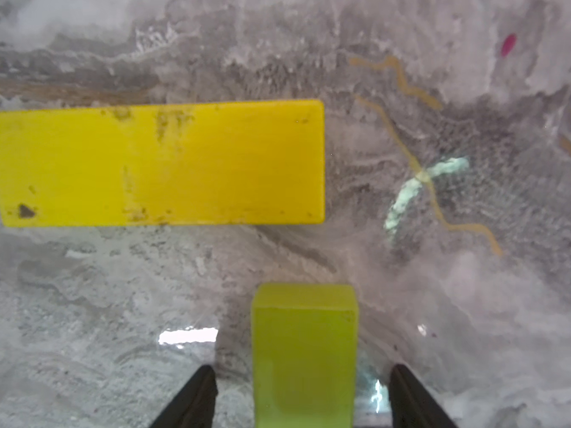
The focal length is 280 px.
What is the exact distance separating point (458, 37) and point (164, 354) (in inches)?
5.09

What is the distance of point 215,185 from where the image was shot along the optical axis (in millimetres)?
74

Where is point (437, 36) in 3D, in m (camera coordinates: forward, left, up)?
(0.075, -0.041, 0.044)

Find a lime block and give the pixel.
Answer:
[304, 331]

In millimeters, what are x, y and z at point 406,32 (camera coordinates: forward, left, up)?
(76, -32, 45)

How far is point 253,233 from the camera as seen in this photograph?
0.296ft

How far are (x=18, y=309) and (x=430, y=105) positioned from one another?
5.85 inches

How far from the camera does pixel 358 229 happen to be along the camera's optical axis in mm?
87

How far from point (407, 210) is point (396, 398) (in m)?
0.055

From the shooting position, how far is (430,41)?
7.6cm

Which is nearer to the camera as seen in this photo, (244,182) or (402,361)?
(244,182)

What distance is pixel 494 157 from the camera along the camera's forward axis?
79 millimetres

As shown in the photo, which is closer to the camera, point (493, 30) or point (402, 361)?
point (493, 30)

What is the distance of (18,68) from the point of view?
0.088 meters

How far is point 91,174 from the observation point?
7.7 cm

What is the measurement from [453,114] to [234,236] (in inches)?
2.85

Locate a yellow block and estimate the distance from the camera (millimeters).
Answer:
(156, 162), 74 millimeters

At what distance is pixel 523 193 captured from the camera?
0.080 metres
